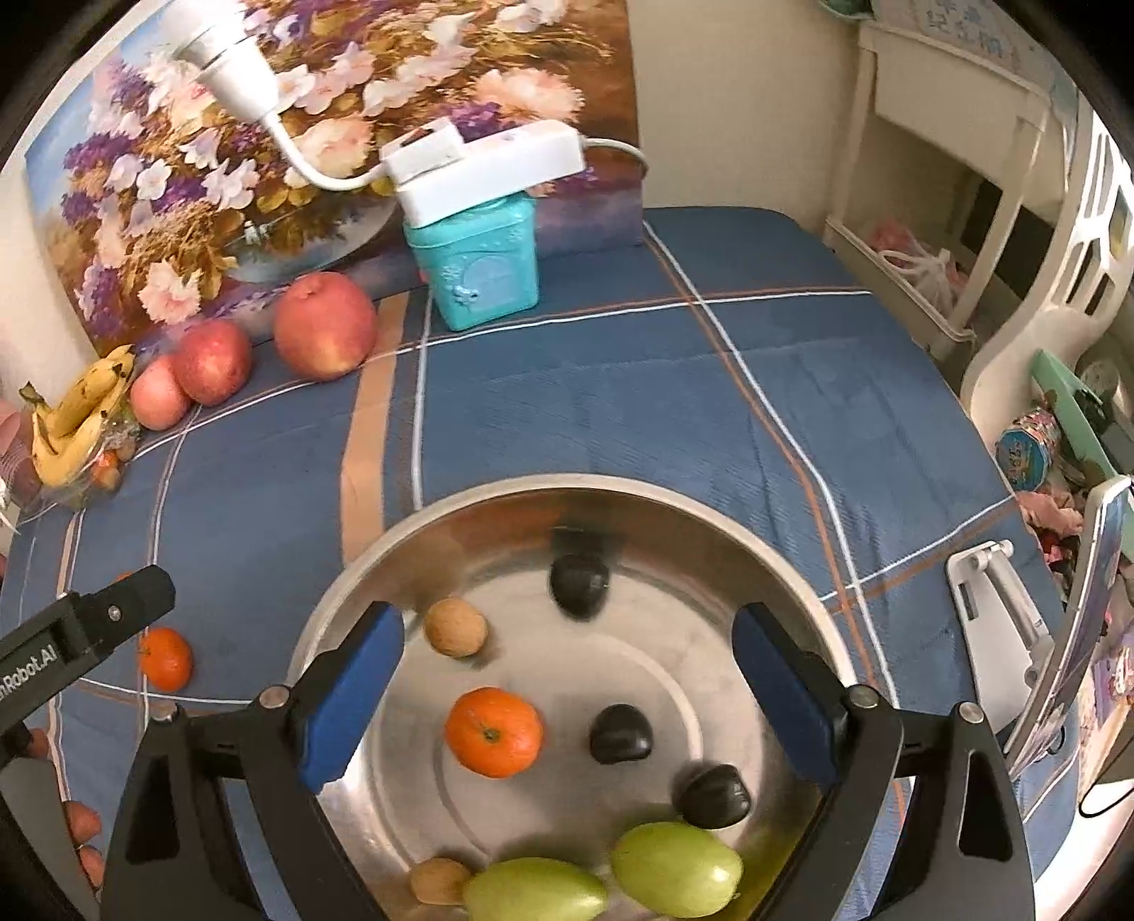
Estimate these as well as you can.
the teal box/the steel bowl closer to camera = The steel bowl
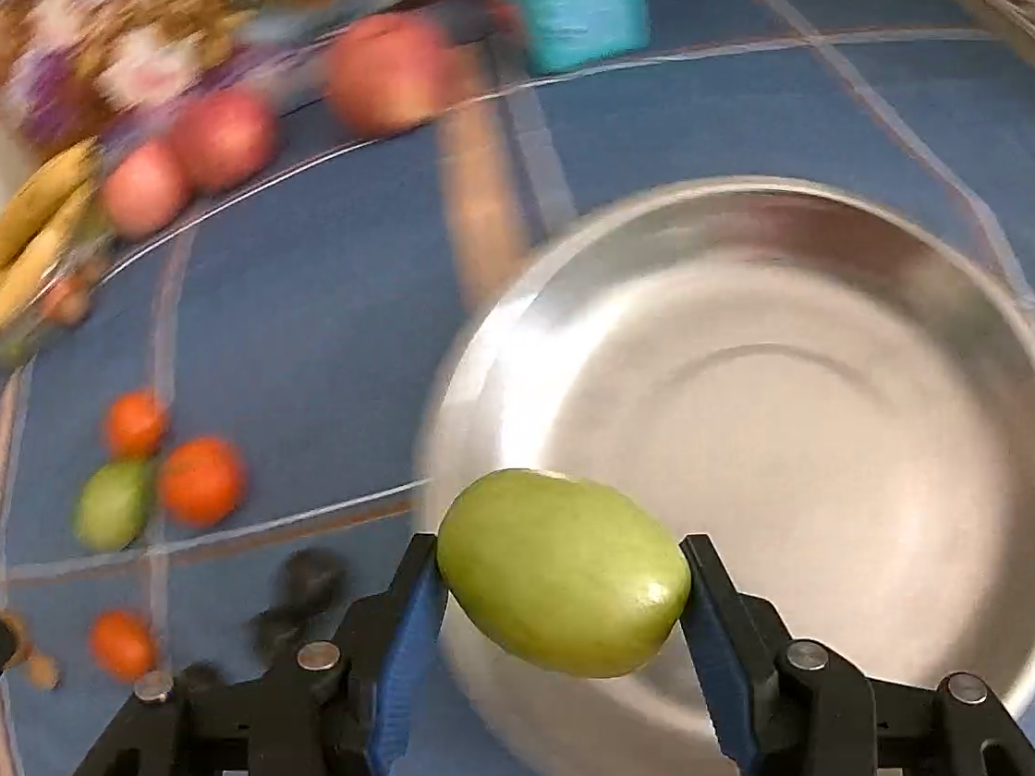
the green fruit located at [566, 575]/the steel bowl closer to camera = The green fruit
